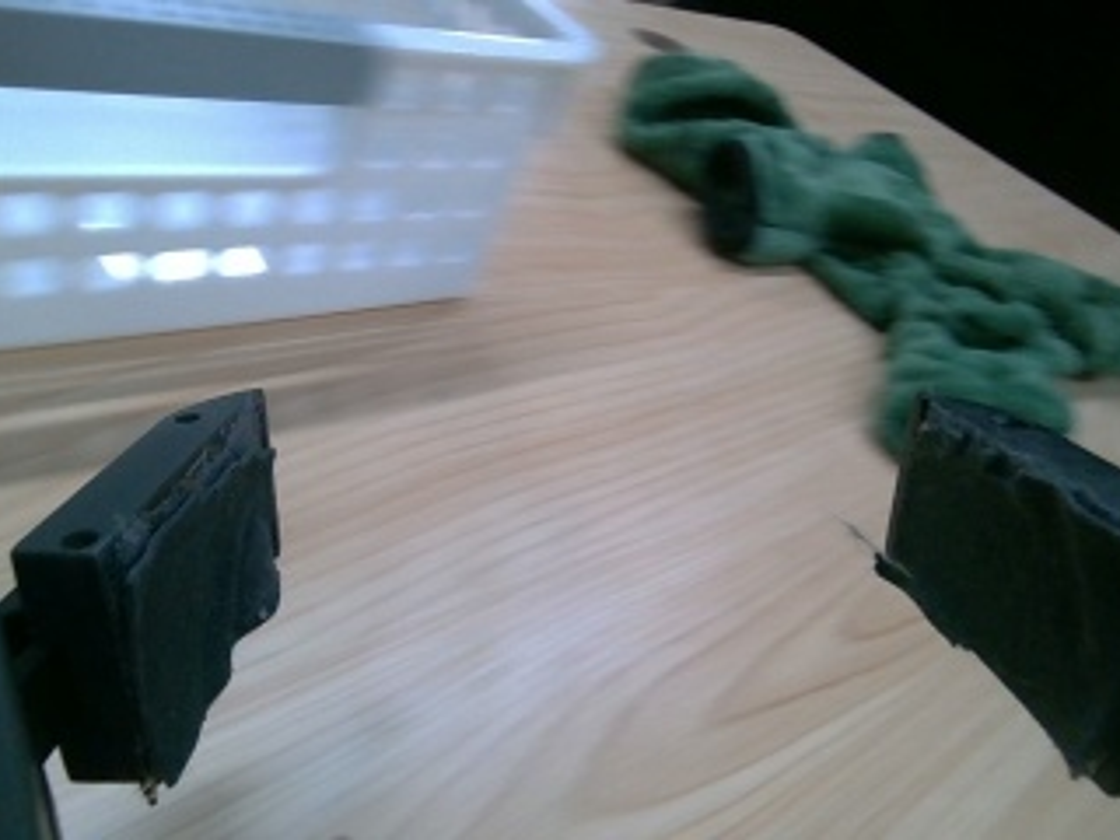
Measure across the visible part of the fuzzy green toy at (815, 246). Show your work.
True span ≈ 21.7 cm
Edge pixels: (622, 128), (1061, 396)
Apparent span = √((1061 − 622)² + (396 − 128)²) = 514 px
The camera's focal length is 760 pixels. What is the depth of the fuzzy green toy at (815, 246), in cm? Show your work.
Depth = focal length × true span ÷ apparent span = 760 × 21.7 ÷ 514 = 32.1 cm
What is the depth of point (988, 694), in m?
0.19
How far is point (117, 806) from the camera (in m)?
0.12
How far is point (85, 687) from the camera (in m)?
0.07
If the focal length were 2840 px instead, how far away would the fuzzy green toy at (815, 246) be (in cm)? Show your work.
Depth = focal length × true span ÷ apparent span = 2840 × 21.7 ÷ 514 = 119.9 cm
